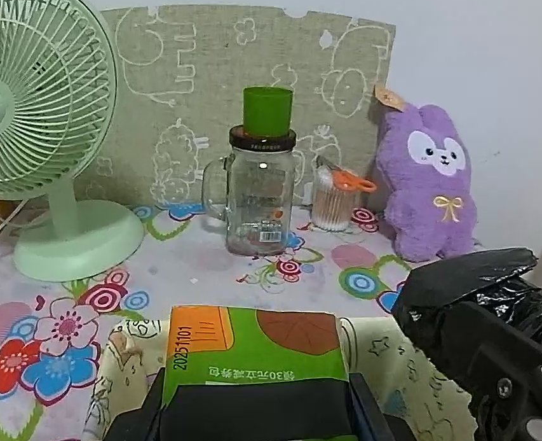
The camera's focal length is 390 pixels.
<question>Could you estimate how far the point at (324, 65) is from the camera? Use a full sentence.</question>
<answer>In camera coordinates, the point at (324, 65) has a depth of 50.3 cm.</answer>
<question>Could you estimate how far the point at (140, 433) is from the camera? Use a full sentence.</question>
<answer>In camera coordinates, the point at (140, 433) has a depth of 7.8 cm.</answer>
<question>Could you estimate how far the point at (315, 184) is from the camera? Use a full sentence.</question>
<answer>In camera coordinates, the point at (315, 184) has a depth of 52.3 cm.</answer>
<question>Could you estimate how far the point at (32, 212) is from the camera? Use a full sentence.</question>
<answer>In camera coordinates, the point at (32, 212) has a depth of 51.8 cm.</answer>
